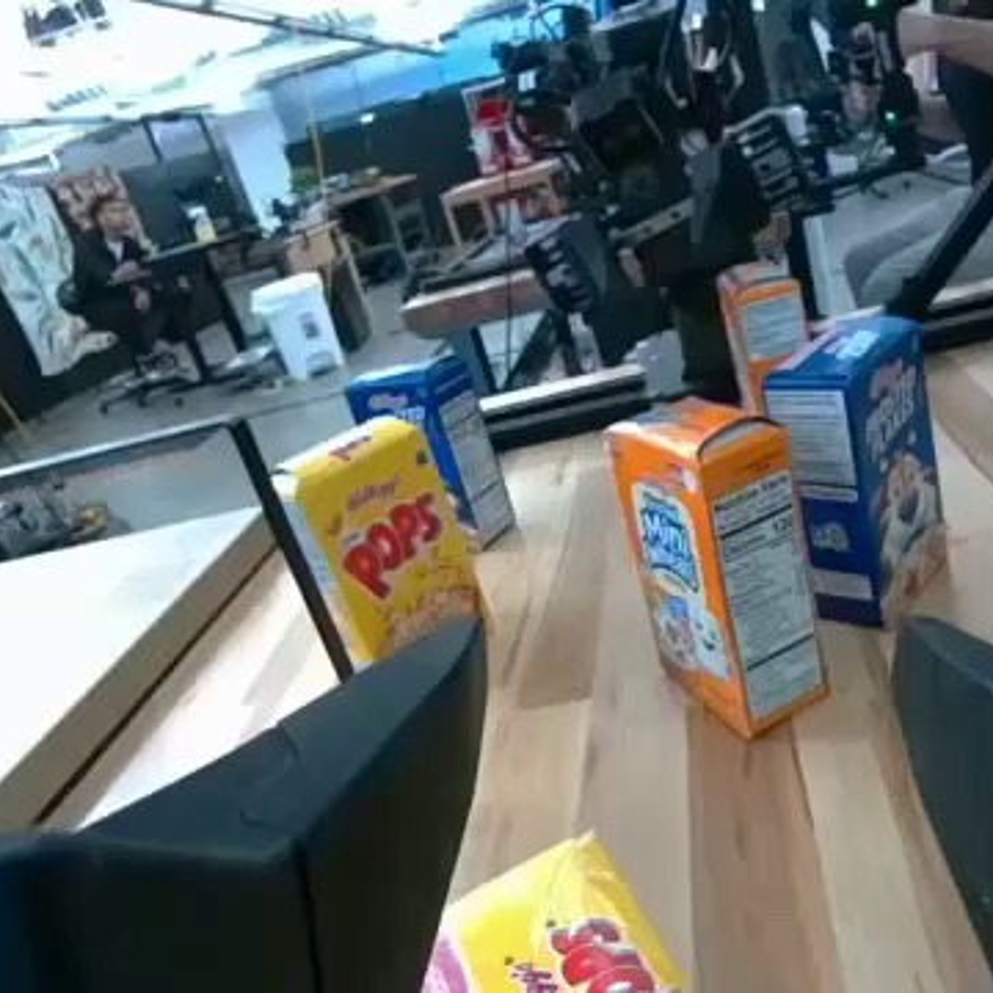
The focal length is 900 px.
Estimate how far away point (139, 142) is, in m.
4.206
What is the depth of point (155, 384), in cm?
446.2
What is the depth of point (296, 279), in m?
4.465
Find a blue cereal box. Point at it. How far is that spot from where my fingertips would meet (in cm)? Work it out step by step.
Where the fingertips would meet: pixel (703, 660), depth ~ 11.0 cm
Blue cereal box: pixel (423, 390), depth ~ 55.4 cm
Ahead = object depth - fingertip depth = 55.4 - 11.0 = 44.4 cm
Right of the fingertips ~ -13.2 cm
Down from the fingertips ~ -9.0 cm
Total distance = sqrt(ahead**2 + right**2 + down**2) = sqrt(44.4**2 + (-13.2)**2 + (-9.0)**2) = 47.2 cm
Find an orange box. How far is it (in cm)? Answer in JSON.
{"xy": [704, 456], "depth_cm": 31.6}
